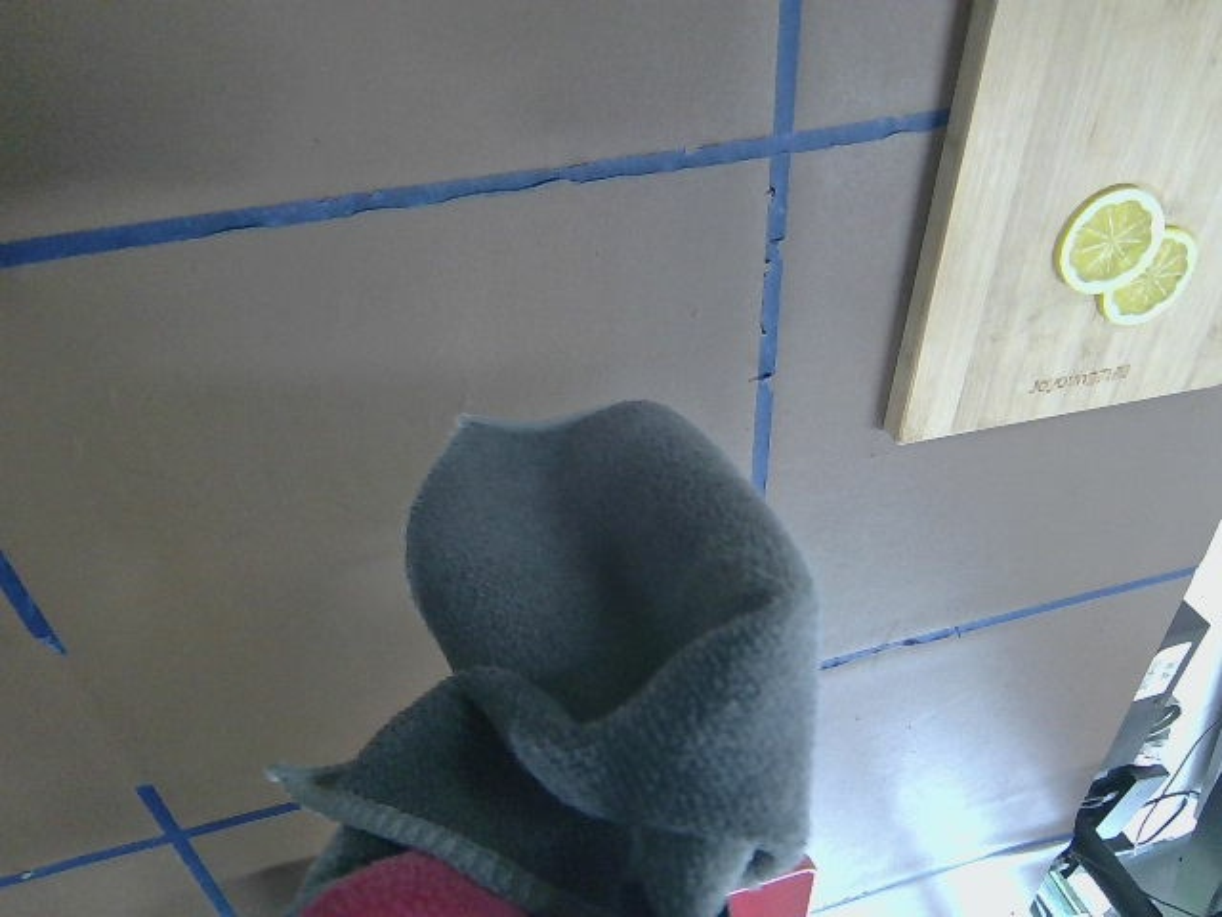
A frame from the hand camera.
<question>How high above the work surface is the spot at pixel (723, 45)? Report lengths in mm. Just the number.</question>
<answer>0</answer>
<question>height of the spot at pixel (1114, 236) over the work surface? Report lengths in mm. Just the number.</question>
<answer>22</answer>
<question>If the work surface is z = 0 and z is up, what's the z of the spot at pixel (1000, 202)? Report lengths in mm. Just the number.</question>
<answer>16</answer>
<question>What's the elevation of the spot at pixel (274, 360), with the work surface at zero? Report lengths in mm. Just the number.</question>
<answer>0</answer>
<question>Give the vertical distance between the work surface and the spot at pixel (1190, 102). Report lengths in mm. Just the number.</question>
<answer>17</answer>
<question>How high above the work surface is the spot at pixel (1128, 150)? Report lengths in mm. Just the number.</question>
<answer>17</answer>
